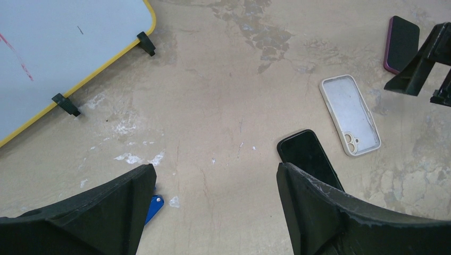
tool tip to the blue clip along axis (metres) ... 0.056
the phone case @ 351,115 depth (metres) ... 0.427
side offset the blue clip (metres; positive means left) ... 0.090
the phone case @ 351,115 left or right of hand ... right
